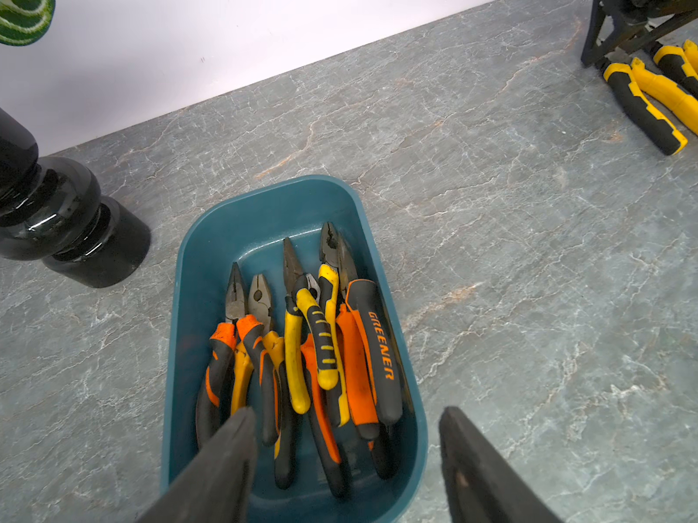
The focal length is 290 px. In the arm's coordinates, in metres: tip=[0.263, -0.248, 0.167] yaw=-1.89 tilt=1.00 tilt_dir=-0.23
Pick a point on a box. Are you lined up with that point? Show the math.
Box: at (209, 253)
Spot straight below the gripper: (365, 431)
Error right in the image ≈ -0.144 m
Error up in the image ≈ 0.141 m
Image right, in the arm's axes = (cos(yaw), sin(yaw)) = (cos(-1.89), sin(-1.89)) = (-0.314, -0.949)
Image up, in the arm's axes = (-sin(yaw), cos(yaw)) = (0.949, -0.314)
Move = error right × image right + error up × image up = -0.144 × (-0.314, -0.949) + 0.141 × (0.949, -0.314) = (0.179, 0.092) m
Target = tip + move = (0.263, -0.248) + (0.179, 0.092) = (0.442, -0.156) m
Length of the move = √(0.179² + 0.092²) = 0.201 m
Lined up (within 0.02 m)? 0.201 ≥ 0.02, so no
